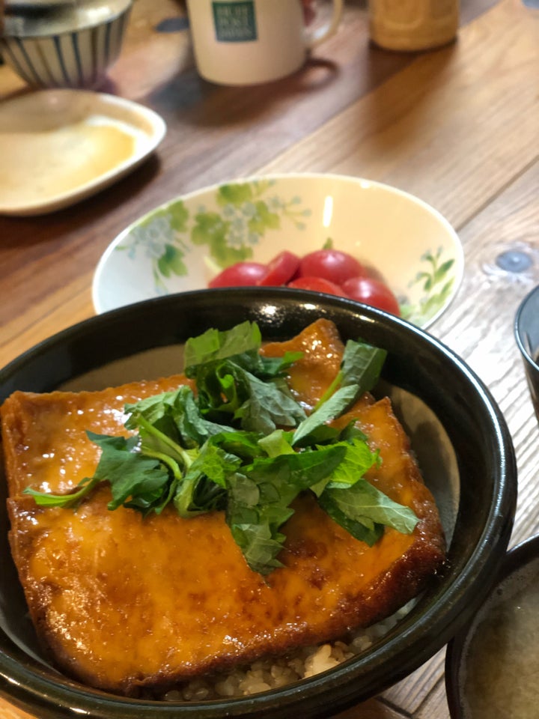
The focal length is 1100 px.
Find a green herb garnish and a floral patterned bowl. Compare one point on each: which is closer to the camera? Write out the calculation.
Green herb garnish: at (246, 448), depth ≈ 28.6 cm
Floral patterned bowl: at (278, 228), depth ≈ 45.0 cm
Comparison: 28.6 < 45.0
Closer: green herb garnish
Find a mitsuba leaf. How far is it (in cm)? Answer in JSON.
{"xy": [366, 510], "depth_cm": 27.6}
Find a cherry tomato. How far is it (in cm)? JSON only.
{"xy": [331, 266], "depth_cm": 41.6}
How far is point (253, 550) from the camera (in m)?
0.275
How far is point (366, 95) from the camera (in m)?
0.562
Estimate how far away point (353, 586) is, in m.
0.274
